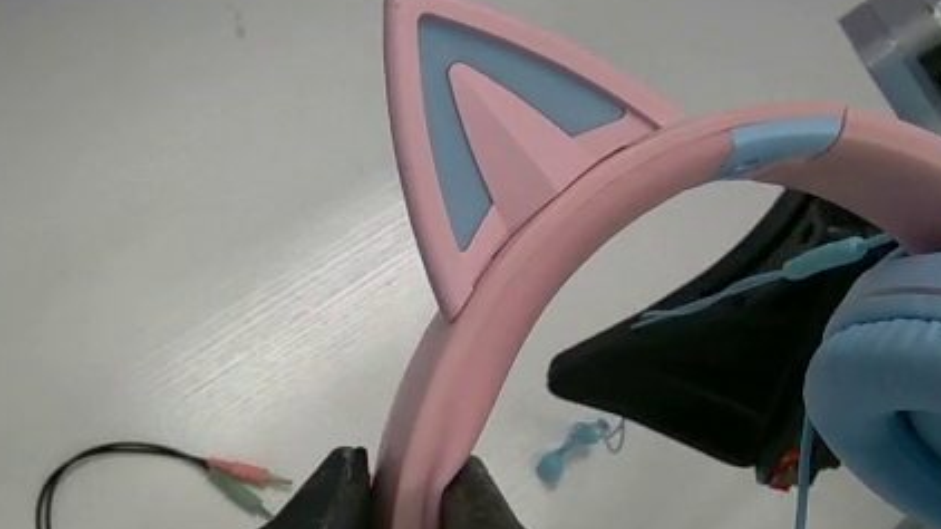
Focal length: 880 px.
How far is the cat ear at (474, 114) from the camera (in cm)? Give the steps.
Physical span ≈ 3.8 cm
Edge pixels: (385, 14), (550, 200)
Apparent span = √((550 - 385)² + (200 - 14)²) = 249 px
Depth = focal length · physical span / apparent span = 880 · 3.8 / 249 = 13.4 cm
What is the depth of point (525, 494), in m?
0.510
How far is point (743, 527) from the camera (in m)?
0.533
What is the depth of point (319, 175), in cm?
53.5
